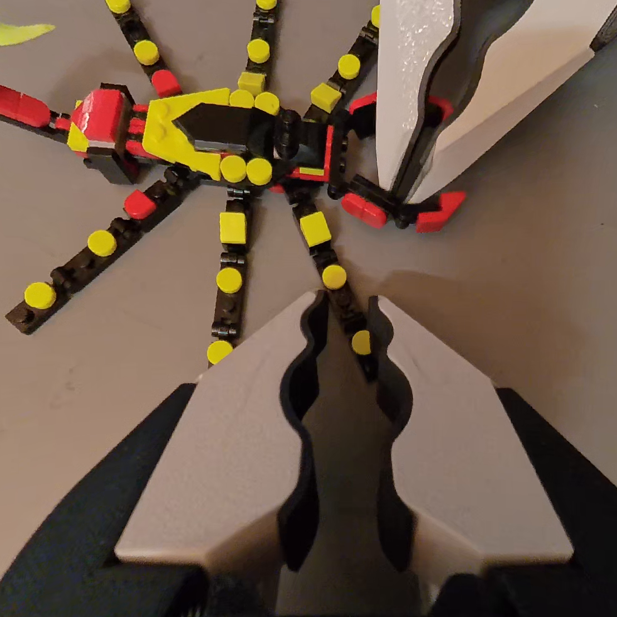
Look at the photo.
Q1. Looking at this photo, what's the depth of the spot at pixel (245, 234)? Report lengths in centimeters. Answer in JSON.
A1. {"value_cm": 15.3}

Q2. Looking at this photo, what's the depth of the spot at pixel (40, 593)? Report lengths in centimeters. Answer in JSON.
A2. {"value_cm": 6.0}

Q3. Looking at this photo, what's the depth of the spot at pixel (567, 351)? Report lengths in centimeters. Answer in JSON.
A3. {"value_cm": 14.9}

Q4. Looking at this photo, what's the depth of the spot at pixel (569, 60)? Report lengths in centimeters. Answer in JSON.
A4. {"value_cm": 11.5}

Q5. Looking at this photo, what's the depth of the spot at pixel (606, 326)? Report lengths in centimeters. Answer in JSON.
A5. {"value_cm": 15.2}

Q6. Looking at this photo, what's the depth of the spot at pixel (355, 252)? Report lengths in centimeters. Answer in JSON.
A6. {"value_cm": 16.0}

